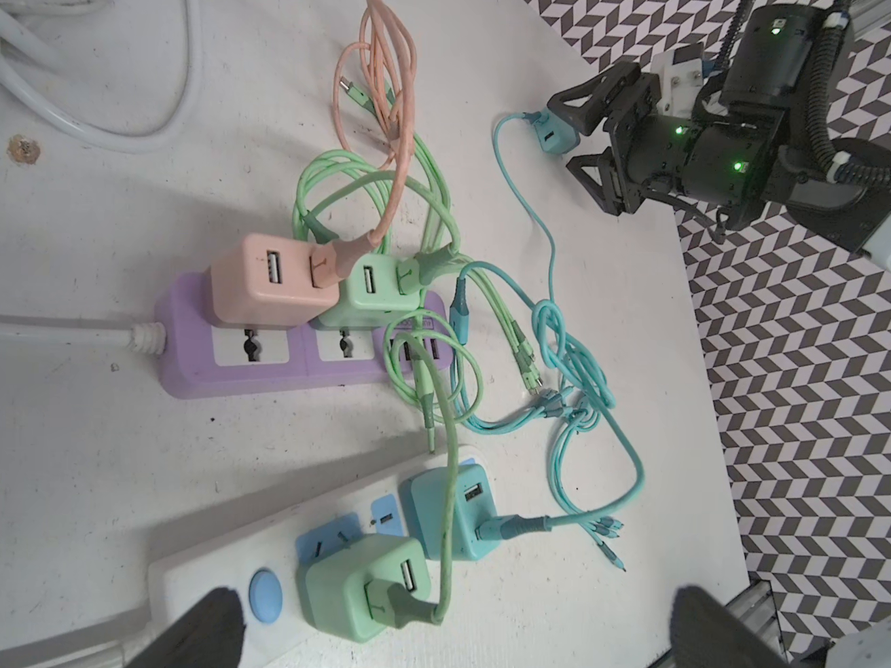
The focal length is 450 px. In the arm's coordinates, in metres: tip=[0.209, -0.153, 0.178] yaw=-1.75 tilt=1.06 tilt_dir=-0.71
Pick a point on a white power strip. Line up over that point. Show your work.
White power strip: at (223, 563)
Spot straight below the gripper: (204, 581)
Offset right in the picture ≈ -0.002 m
Offset up in the picture ≈ 0.008 m
Picture right, in the arm's axes = (cos(yaw), sin(yaw)) = (cos(-1.75), sin(-1.75)) = (-0.178, -0.984)
Picture up, in the arm's axes = (-sin(yaw), cos(yaw)) = (0.984, -0.178)
Move = offset right × picture right + offset up × picture up = -0.002 × (-0.178, -0.984) + 0.008 × (0.984, -0.178) = (0.008, 0.001) m
Target = tip + move = (0.209, -0.153) + (0.008, 0.001) = (0.217, -0.152) m
Length of the move = √(0.008² + 0.001²) = 0.008 m
Lined up before moving (within 0.02 m)? 0.008 < 0.02, so yes
